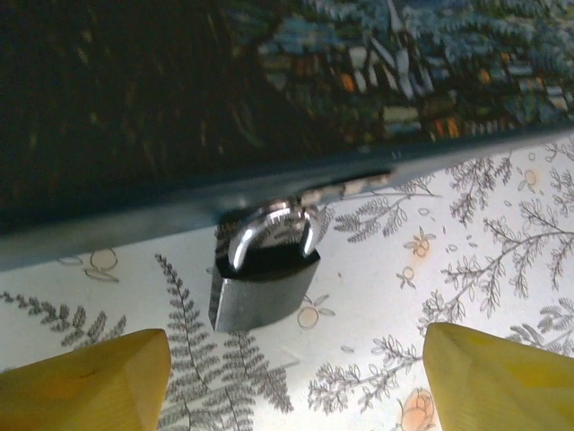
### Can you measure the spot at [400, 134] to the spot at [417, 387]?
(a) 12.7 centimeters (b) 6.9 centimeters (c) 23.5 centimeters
(a)

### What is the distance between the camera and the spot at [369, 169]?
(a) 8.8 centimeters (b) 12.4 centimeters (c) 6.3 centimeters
(c)

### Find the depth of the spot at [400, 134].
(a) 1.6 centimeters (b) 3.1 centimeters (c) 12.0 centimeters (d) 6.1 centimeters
(d)

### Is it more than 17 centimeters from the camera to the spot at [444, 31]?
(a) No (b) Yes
(a)

